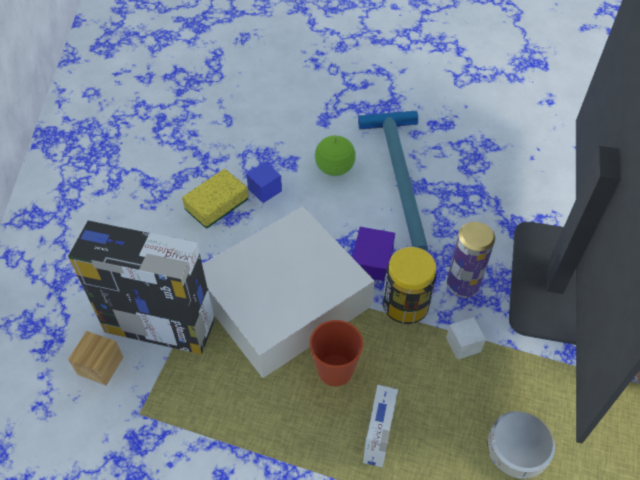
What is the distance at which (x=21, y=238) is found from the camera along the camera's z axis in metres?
1.214

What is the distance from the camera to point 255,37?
1.528m

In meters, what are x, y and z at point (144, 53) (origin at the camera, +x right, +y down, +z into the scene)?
(-0.361, -0.383, 1.497)

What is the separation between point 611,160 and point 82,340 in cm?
76.5

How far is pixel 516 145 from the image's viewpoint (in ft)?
4.401

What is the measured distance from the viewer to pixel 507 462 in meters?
0.954

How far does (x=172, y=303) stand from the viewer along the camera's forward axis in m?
0.978

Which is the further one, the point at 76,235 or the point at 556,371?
the point at 76,235

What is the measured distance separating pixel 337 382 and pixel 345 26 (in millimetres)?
834

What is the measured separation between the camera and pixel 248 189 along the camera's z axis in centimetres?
127.6

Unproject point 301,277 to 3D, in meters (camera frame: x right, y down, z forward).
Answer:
(-0.027, 0.056, 1.080)

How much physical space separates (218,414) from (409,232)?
0.426m

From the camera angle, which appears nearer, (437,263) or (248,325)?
(248,325)

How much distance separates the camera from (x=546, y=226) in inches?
47.89

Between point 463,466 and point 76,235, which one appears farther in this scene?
point 76,235

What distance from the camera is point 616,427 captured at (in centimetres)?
101.7

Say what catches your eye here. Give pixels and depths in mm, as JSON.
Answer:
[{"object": "hammer", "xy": [399, 166], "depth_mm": 1277}, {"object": "sponge", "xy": [215, 198], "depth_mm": 1222}]

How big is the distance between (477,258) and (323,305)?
0.233m
